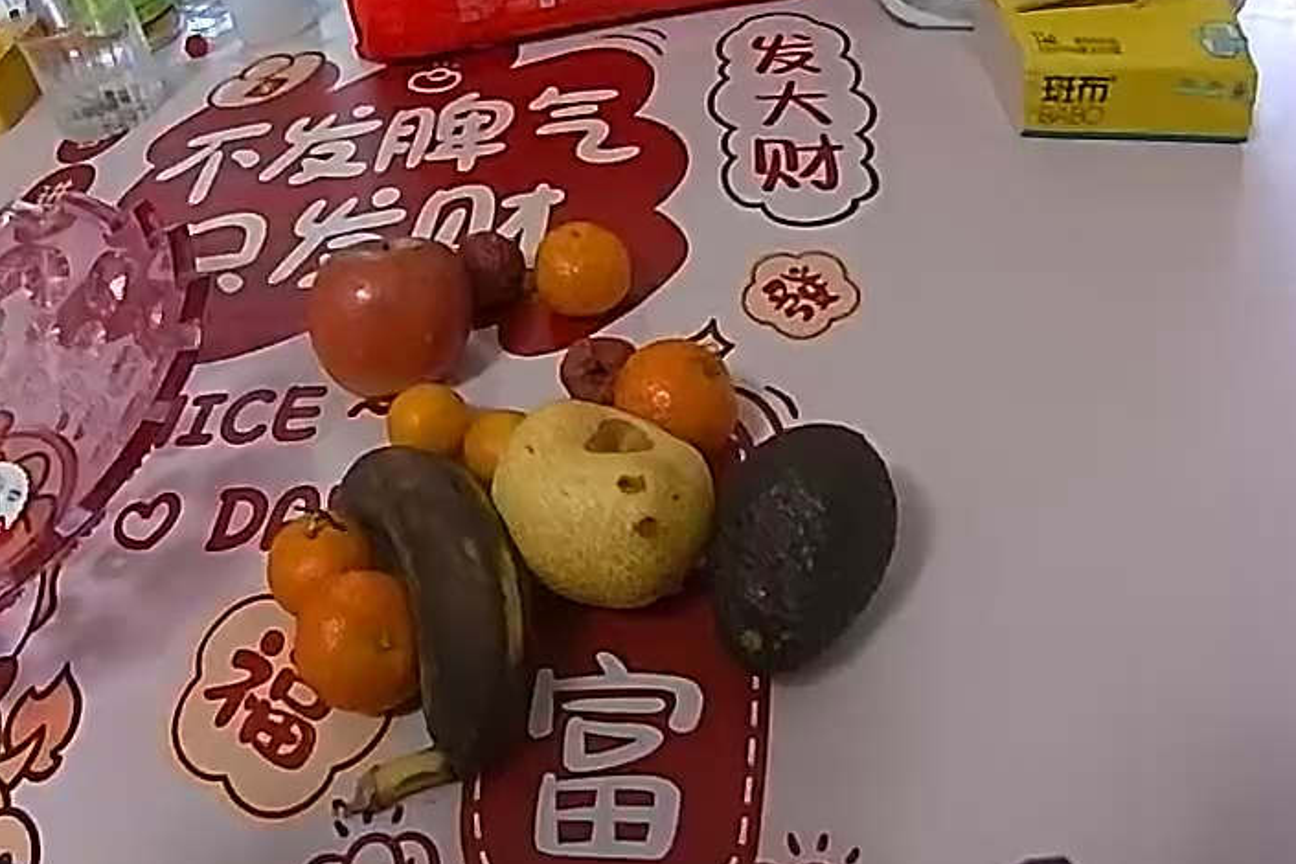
- how big is the avocado lengthwise
- around 7.8 cm
- Looking at the picture, what's the actual width of the avocado?
- around 5.5 cm
- Between the red apple at <392, 304> and the avocado, which is nearer the lens?
- the avocado
- Find the depth of the dark bruised banana.
- around 35.9 cm
